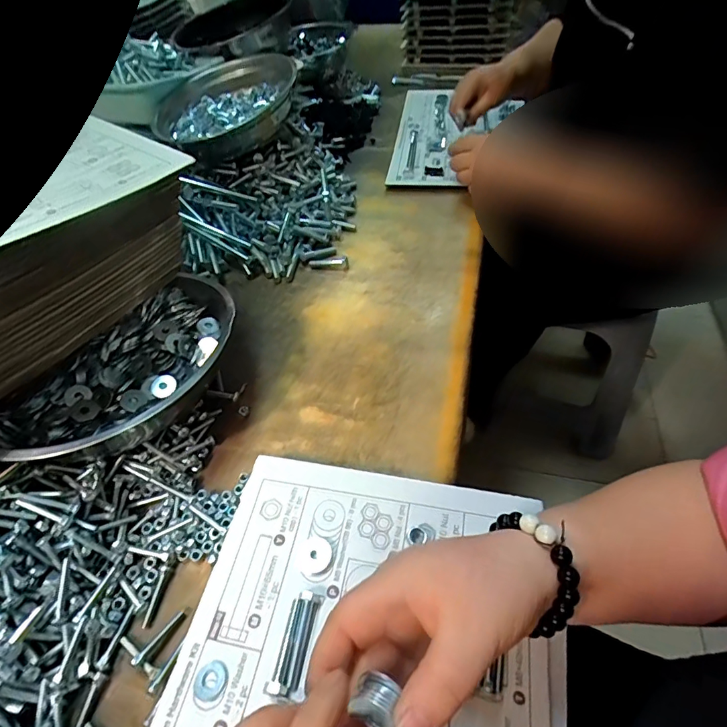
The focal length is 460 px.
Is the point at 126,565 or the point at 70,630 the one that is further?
the point at 126,565

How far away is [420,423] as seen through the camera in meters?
0.427

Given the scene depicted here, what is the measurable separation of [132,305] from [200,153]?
291 mm

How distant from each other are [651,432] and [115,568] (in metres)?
1.280

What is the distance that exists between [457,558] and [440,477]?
0.187 meters

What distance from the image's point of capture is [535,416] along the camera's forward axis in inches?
45.23

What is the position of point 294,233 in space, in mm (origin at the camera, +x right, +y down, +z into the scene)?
(-95, -178, 627)

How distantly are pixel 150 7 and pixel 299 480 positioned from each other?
1639 millimetres

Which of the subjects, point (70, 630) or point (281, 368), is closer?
point (70, 630)

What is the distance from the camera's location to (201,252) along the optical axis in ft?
2.029

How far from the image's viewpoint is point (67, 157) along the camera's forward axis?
1.356 feet

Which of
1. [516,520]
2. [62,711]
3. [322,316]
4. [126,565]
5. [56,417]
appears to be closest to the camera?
[516,520]

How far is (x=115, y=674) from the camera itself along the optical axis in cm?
31.9

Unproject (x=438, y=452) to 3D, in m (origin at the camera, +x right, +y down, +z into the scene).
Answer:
(0.066, 0.079, 0.407)

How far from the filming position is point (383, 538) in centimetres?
34.6

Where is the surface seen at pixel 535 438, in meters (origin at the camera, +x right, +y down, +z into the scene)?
(0.443, 0.194, 1.178)

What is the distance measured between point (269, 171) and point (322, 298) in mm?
246

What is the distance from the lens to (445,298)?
54.6cm

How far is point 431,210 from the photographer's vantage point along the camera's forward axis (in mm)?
683

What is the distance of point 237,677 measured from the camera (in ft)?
0.976

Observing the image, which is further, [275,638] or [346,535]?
[346,535]

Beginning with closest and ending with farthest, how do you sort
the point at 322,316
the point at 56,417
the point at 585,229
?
the point at 56,417 < the point at 322,316 < the point at 585,229

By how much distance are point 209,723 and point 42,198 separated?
400 mm
